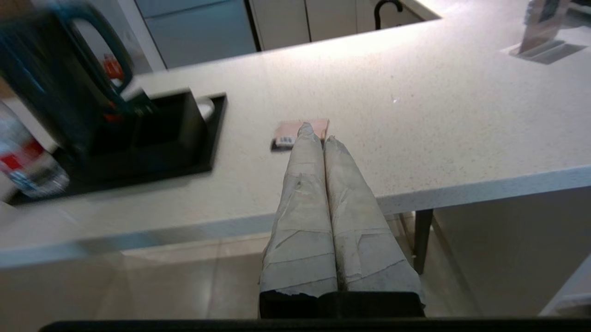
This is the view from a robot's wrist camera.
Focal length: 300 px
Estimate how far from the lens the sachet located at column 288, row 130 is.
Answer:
The estimated depth of the sachet located at column 288, row 130 from the camera is 528 mm.
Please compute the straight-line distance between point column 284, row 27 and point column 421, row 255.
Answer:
Taking depth into account, point column 284, row 27 and point column 421, row 255 are 1614 mm apart.
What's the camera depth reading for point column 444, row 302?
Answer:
The distance between the lens and point column 444, row 302 is 1071 mm.
